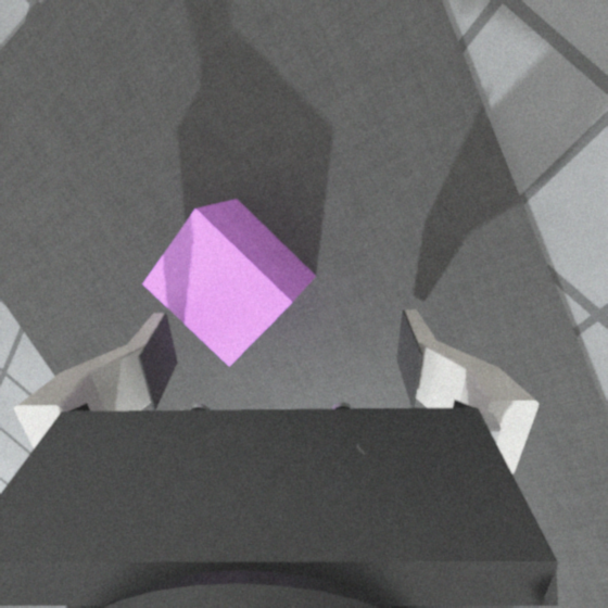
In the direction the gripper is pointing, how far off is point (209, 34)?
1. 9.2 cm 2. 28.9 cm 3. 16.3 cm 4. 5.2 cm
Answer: 4. 5.2 cm
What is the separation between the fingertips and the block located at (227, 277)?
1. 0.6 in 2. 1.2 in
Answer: 2. 1.2 in
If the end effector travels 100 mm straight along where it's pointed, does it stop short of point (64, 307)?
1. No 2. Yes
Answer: 1. No
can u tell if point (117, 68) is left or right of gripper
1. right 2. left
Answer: 2. left
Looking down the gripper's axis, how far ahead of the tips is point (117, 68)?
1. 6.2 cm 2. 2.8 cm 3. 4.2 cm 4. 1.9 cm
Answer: 1. 6.2 cm
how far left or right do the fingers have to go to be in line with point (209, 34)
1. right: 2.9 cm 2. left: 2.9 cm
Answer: 2. left: 2.9 cm
